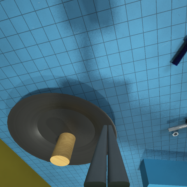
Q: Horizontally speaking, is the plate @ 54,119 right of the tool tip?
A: No.
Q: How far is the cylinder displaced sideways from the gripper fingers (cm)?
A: Left by 7.0cm.
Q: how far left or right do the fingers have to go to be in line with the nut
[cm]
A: Right by 12.1cm.
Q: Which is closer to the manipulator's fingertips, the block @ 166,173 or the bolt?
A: The bolt.
